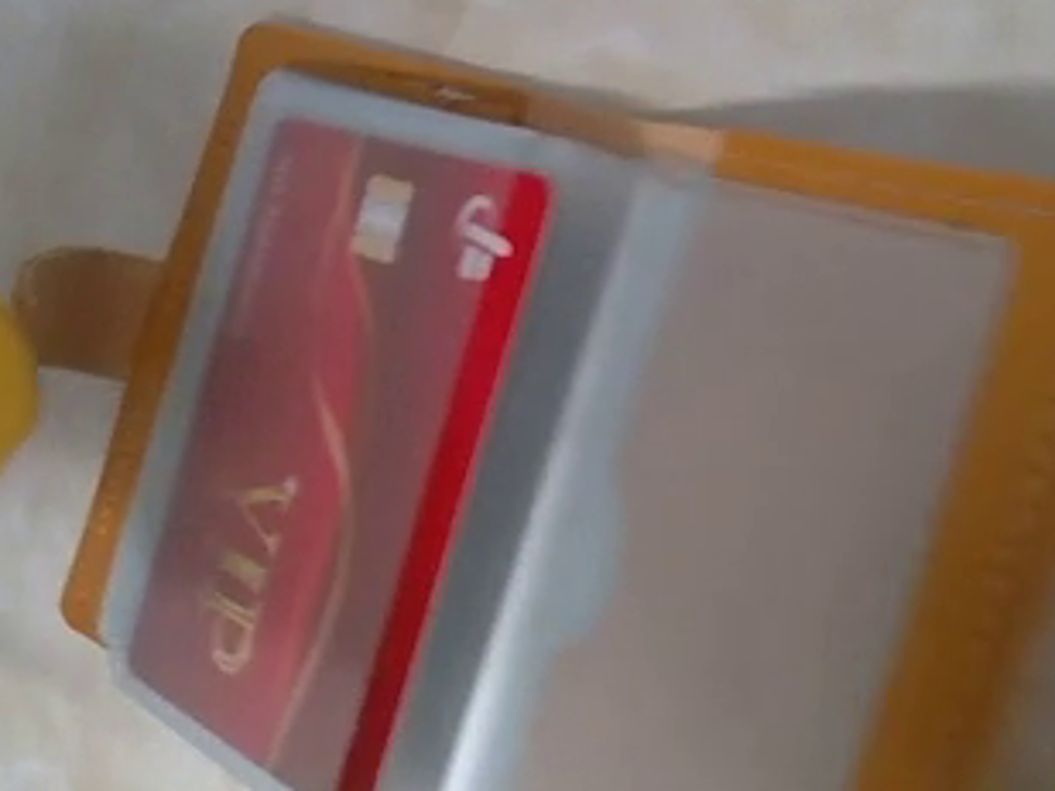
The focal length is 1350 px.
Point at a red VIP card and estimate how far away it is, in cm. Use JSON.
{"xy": [381, 268], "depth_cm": 17.8}
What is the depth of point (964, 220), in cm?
12.8
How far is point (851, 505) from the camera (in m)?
0.133
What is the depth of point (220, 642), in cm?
19.1
